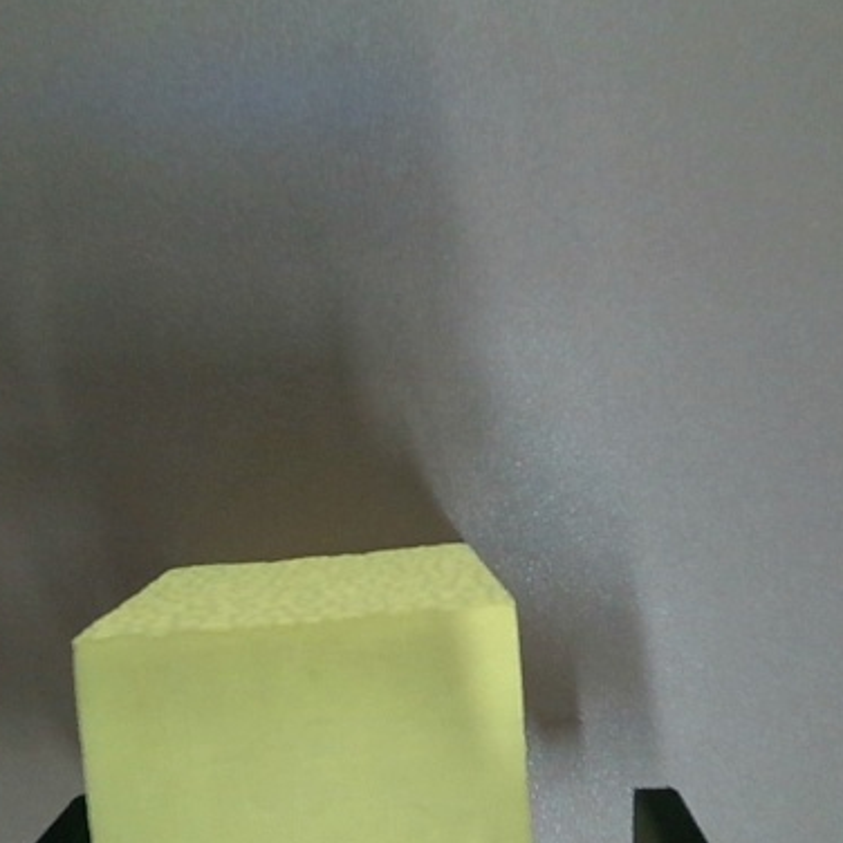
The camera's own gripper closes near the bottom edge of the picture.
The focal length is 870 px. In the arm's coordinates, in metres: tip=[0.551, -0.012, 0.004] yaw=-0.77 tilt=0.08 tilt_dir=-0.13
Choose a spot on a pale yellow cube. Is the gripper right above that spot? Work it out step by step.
Pale yellow cube: pixel (312, 797)
Going straight down, the gripper lands at: (380, 812)
Error right in the image ≈ -0.009 m
Error up in the image ≈ 0.023 m
Image right, in the arm's axes = (cos(yaw), sin(yaw)) = (cos(-0.77), sin(-0.77)) = (0.718, -0.696)
Image up, in the arm's axes = (-sin(yaw), cos(yaw)) = (0.696, 0.718)
Move = error right * image right + error up * image up = -0.009 * (0.718, -0.696) + 0.023 * (0.696, 0.718) = (0.010, 0.023) m
Target = tip + move = (0.551, -0.012) + (0.010, 0.023) = (0.561, 0.011) m
Length of the move = sqrt(0.010^2 + 0.023^2) = 0.025 m
Lined up (within 0.02 m)? 0.025 >= 0.02, so no
